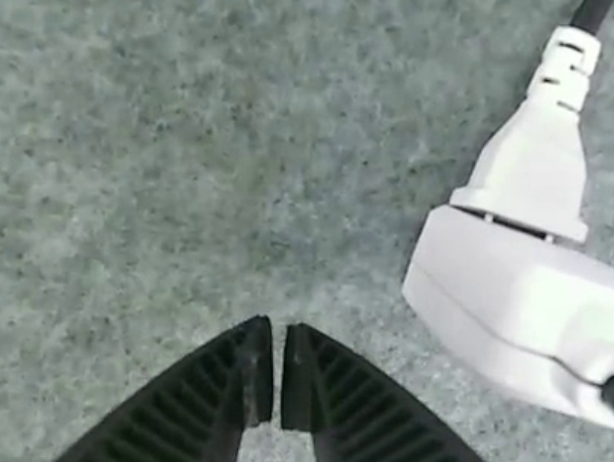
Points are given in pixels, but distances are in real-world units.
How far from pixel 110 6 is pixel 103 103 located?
18 mm

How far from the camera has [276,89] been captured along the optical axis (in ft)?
0.43

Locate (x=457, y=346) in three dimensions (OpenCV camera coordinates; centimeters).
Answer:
(2.3, 1.8, 10.5)

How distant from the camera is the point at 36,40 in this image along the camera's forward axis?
0.13m

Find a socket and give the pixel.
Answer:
(560,323)

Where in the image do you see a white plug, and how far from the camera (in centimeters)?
(531,157), 12.8 centimeters

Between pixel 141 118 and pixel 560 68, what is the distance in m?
0.08

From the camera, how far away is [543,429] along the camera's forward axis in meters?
0.15

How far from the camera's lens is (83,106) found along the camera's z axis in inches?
5.11

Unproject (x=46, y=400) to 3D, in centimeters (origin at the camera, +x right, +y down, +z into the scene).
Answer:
(-5.2, 3.4, 13.9)

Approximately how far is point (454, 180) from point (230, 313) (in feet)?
0.17

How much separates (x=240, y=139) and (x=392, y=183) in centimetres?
3.2

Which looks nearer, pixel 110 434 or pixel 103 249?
pixel 110 434

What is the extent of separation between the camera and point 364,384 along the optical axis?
0.363 ft

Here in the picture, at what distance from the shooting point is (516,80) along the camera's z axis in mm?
135

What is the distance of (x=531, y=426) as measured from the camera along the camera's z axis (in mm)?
149

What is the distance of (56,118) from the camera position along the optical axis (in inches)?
5.11

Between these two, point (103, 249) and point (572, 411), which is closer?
point (572, 411)
